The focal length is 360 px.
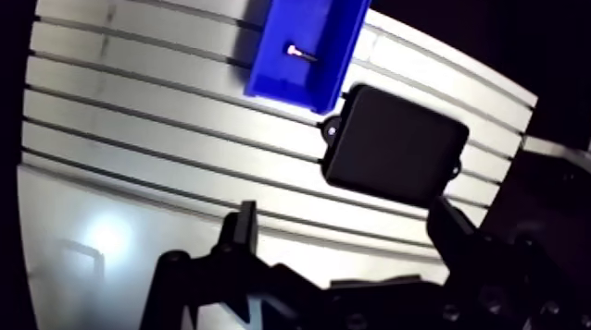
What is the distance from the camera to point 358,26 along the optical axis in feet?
1.208

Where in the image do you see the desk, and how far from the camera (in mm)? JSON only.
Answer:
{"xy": [122, 109], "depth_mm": 439}

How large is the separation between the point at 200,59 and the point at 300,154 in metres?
0.190

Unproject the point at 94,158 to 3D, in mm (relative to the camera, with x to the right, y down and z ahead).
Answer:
(-289, -10, 453)

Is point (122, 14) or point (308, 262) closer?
point (122, 14)

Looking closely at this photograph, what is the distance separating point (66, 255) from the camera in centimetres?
49.6

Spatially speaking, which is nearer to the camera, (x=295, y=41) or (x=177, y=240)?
(x=295, y=41)

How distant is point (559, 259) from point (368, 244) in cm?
257.6

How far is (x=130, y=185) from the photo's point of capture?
18.81 inches

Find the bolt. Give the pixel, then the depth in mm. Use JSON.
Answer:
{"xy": [302, 55], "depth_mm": 430}

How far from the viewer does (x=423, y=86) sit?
0.485 metres

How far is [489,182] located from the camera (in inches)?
22.22

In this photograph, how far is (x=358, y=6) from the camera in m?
0.371

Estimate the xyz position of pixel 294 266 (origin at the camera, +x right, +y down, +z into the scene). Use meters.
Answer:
(-0.002, 0.164, 0.559)

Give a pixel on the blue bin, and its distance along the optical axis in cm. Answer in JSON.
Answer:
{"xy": [290, 96], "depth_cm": 43.0}

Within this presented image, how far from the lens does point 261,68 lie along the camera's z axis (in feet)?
1.442

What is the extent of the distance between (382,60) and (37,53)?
48.7cm

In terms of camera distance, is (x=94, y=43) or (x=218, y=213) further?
(x=218, y=213)

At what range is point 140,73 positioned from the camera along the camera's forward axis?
420mm

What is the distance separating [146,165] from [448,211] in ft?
1.393
